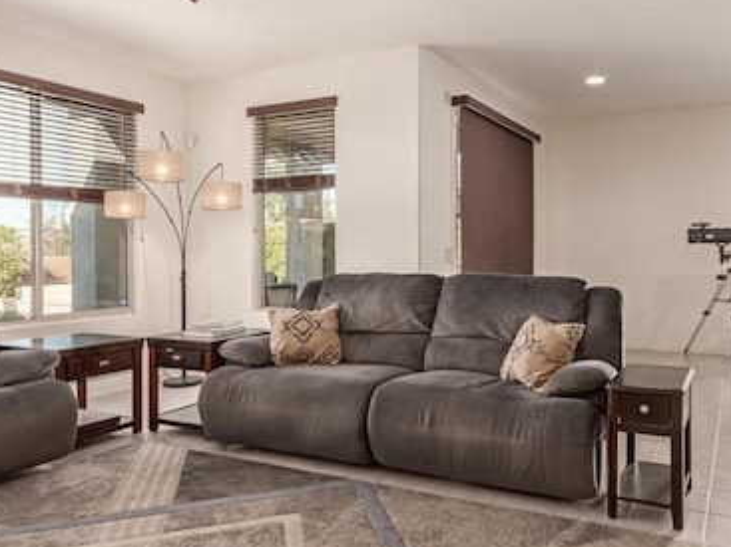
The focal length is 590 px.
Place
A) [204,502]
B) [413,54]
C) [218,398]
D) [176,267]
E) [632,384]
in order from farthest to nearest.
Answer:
[176,267] → [413,54] → [218,398] → [204,502] → [632,384]

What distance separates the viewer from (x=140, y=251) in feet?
18.1

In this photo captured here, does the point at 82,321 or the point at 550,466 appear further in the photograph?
the point at 82,321

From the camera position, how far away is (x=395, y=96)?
4.60m

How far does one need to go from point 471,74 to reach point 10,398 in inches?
159

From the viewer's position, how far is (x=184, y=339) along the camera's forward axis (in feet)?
12.9

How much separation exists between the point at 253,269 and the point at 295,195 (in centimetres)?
77

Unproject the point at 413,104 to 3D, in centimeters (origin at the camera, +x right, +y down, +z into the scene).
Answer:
(39, -130, 449)

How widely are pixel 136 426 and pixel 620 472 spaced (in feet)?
9.71

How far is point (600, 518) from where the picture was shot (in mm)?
2436

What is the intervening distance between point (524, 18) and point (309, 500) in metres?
3.25

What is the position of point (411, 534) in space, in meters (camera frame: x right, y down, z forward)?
(0.20, 1.05, 2.42)

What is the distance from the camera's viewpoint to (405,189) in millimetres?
4563

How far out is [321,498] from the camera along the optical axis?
9.31ft

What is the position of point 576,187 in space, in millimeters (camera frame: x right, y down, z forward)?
(2575, -1044, 6824)

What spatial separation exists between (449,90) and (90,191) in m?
3.02

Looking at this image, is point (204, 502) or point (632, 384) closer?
point (632, 384)

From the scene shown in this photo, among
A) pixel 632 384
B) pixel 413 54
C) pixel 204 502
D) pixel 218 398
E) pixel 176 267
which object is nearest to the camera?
pixel 632 384

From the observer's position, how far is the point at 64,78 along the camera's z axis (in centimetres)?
497

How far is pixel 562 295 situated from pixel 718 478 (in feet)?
3.98

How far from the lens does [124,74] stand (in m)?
5.35

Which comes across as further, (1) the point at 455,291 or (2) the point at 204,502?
(1) the point at 455,291

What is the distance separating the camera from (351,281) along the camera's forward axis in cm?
400
